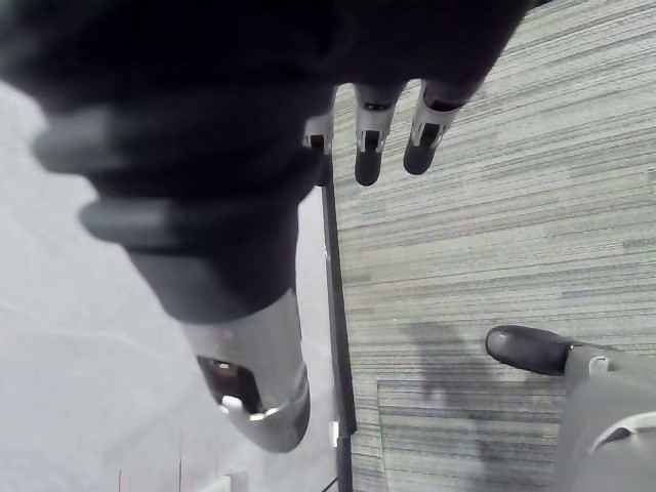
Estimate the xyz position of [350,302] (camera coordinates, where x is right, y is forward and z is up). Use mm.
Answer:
(72, 720, -105)

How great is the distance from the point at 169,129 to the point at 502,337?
25.09 inches

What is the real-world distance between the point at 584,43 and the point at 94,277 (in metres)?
0.934

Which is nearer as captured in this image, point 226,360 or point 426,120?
point 226,360

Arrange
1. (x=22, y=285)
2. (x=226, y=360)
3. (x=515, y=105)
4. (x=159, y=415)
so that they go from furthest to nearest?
(x=515, y=105)
(x=159, y=415)
(x=22, y=285)
(x=226, y=360)

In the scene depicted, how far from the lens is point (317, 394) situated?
58.7cm

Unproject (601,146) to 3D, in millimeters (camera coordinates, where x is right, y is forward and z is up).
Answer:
(519, 560, 206)

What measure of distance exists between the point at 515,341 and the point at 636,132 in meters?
0.435

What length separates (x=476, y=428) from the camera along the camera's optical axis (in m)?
0.548

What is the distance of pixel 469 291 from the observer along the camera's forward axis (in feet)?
1.984

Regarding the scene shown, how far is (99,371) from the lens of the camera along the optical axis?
267mm

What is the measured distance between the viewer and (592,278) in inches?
20.45

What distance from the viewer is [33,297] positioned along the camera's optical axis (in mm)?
235

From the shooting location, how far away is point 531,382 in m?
0.523

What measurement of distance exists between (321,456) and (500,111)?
78.3 cm

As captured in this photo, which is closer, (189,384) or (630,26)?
(189,384)

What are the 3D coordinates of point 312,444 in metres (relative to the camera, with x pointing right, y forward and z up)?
(-0.012, 0.538, -0.325)

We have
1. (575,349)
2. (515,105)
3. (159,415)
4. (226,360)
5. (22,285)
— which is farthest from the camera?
(515,105)

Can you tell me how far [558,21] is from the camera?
2.069 ft

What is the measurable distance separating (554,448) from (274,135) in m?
0.667

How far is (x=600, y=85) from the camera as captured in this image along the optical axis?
58.6cm

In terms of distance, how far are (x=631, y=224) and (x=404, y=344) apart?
17.38 inches
